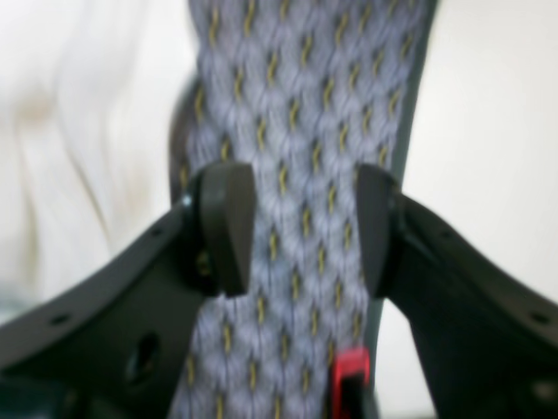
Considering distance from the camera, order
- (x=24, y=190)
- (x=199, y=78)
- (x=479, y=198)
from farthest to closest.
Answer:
(x=479, y=198), (x=199, y=78), (x=24, y=190)

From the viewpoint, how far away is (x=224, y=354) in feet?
0.644

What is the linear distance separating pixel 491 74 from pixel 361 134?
0.156 metres

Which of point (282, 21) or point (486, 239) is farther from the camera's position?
point (486, 239)

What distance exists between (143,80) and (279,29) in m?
0.087

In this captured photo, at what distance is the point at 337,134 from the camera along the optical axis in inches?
8.44

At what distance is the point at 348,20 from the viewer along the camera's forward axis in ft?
0.697

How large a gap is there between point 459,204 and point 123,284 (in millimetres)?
270

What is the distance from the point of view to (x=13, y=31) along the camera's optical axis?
15.1 centimetres

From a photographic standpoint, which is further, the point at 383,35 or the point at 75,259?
the point at 383,35

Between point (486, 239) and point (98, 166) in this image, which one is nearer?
point (98, 166)

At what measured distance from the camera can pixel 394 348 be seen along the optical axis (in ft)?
0.786

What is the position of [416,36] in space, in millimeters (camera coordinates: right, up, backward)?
(104, 131, -233)

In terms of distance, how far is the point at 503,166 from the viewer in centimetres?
28.2

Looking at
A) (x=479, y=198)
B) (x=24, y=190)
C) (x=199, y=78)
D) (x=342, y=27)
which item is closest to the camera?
(x=24, y=190)

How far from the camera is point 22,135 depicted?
0.156m

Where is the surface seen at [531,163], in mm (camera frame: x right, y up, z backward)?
(253, 46, -298)

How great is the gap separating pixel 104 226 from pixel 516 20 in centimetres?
37.8

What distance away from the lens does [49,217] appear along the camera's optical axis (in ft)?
0.530

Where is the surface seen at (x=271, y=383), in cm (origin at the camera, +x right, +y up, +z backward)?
(-0.5, -11.3, -20.6)

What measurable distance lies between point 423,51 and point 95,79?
8.76 inches

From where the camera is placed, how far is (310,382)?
0.215 m

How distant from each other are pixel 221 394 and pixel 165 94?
0.177 m
